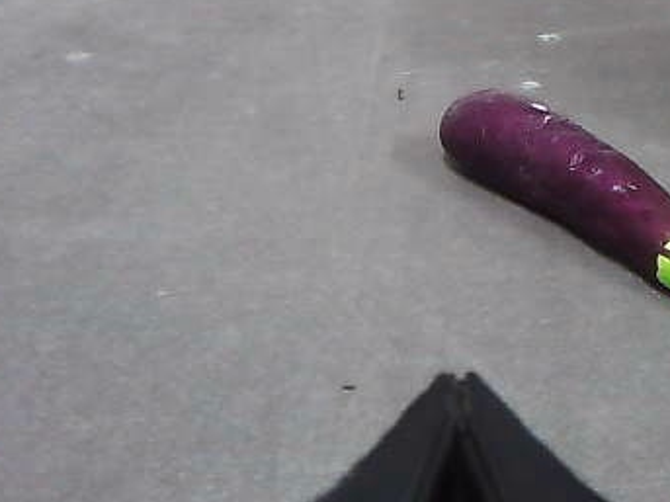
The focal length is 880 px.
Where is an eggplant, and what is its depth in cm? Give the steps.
Location: (522, 149)
Edge pixels: (575, 233), (621, 153)
Size in pixels = sqrt((621 - 575)^2 + (233 - 153)^2) = 92 px
True size: about 3.8 cm
Distance from the camera = focal length * true size / size in pixels = 880 * 3.8 / 92 = 36.3 cm
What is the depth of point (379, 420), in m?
0.290
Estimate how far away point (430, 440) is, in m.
0.105
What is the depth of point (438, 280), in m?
0.355
